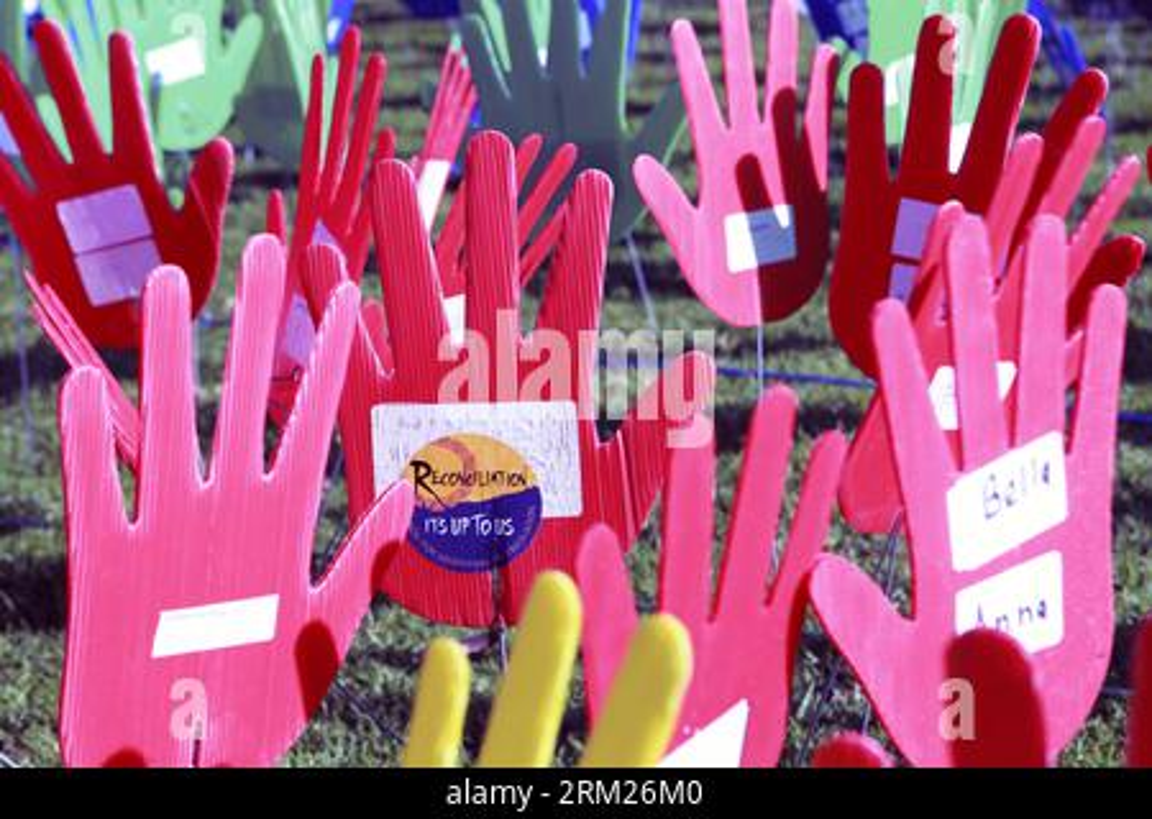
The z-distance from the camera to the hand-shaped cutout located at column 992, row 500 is 1.5m.
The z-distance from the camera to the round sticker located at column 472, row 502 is 1.7m.
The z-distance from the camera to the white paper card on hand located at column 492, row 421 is 1.7m.
